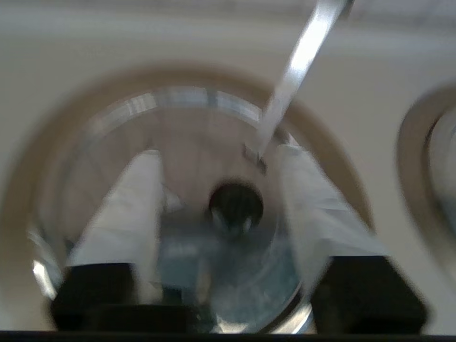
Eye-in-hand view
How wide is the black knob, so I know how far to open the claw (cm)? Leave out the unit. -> 4.4
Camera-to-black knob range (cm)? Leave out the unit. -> 24.5
